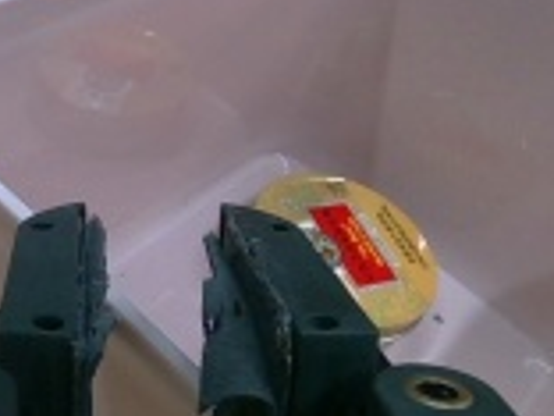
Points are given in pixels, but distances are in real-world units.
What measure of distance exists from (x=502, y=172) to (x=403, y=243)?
0.137 ft

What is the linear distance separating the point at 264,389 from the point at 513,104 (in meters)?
0.226

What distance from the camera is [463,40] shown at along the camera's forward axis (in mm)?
286

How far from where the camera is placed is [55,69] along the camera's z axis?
6.75 inches

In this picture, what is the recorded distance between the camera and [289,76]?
0.288m

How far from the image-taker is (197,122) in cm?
25.9

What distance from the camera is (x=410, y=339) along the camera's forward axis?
300mm

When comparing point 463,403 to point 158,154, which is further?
point 158,154

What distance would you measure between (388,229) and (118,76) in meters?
0.136

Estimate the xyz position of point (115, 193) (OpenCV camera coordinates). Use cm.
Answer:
(-5.2, -0.5, 24.3)

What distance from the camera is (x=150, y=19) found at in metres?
0.195

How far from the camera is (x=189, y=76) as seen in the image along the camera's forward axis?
23.2cm

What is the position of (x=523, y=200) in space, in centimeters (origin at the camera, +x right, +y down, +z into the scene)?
(8.3, -0.2, 29.9)

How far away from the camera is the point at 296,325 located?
79 millimetres

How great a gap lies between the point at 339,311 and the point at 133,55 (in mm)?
132

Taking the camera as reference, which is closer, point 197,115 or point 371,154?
point 197,115

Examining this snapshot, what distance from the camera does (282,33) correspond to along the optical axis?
26.2cm

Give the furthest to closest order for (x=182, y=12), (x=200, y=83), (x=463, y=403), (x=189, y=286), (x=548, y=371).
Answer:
(x=548, y=371) > (x=189, y=286) > (x=200, y=83) > (x=182, y=12) > (x=463, y=403)

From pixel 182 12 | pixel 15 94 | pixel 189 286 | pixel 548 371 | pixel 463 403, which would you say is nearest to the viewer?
pixel 463 403

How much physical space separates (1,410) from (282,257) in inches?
1.60

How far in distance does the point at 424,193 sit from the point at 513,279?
4.4 centimetres

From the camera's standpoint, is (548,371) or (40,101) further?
(548,371)

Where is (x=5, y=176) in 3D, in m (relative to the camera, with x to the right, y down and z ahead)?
(-0.067, -0.008, 0.183)
